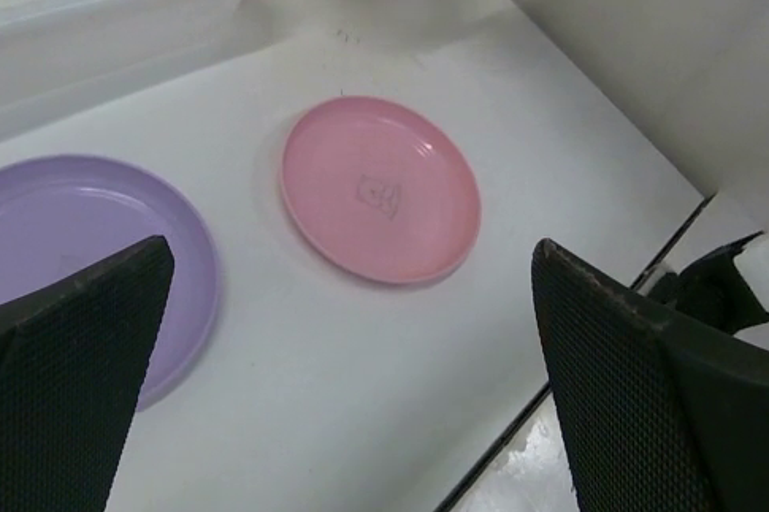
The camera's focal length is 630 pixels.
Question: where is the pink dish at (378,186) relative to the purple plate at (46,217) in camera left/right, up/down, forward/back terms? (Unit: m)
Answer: right: 0.248 / up: 0.022 / forward: 0.134

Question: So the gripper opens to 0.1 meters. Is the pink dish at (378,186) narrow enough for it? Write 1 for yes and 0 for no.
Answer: 0

